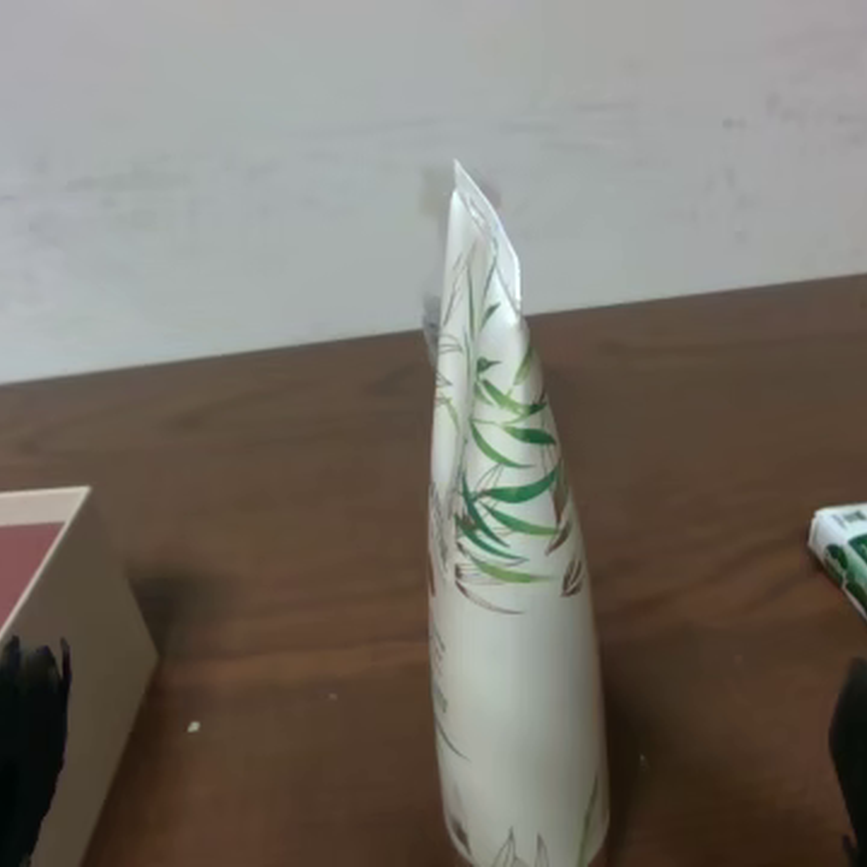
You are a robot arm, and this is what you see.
Q: What's the left-right separation from the fingertips to the tube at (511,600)? Reply in plain English.
A: Relative to the jaws, the side-to-side position of the tube is 1.4 centimetres to the right.
Q: Along the approach vector, what's the offset from the TCP to the tube? Reply in plain English.
A: The approach depth from the fingertips to the tube is about 6.9 centimetres.
